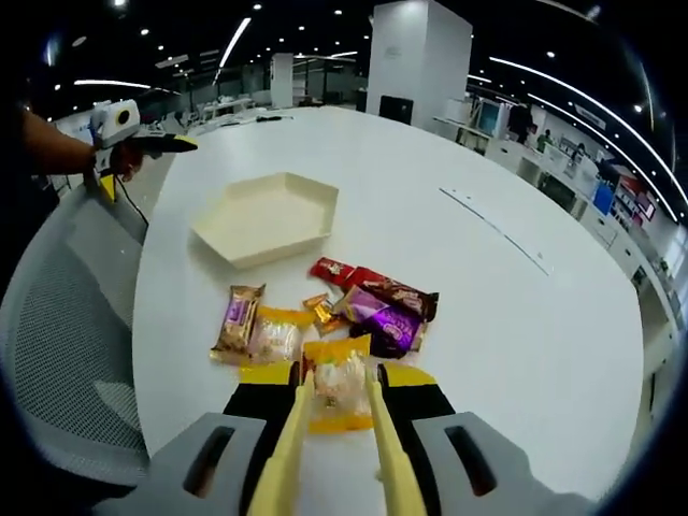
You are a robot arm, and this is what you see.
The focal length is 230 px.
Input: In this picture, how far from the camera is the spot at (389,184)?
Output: Approx. 43.7cm
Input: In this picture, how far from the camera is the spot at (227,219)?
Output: Approx. 31.4cm
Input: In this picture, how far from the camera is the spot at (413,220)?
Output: Approx. 34.2cm
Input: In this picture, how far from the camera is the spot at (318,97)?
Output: Approx. 497.5cm
